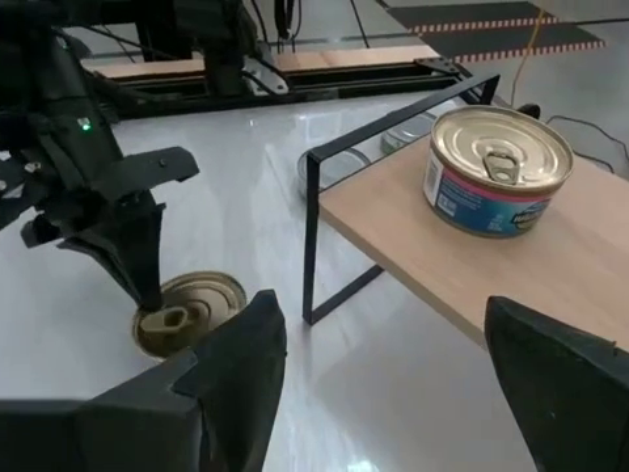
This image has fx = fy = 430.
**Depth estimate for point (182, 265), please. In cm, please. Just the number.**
43.1

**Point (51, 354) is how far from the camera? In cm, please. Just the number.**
36.2

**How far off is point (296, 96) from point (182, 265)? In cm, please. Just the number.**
35.1

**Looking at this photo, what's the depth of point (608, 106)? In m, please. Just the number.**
2.363

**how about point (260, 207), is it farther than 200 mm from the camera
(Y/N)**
Y.

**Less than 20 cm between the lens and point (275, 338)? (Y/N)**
Y.

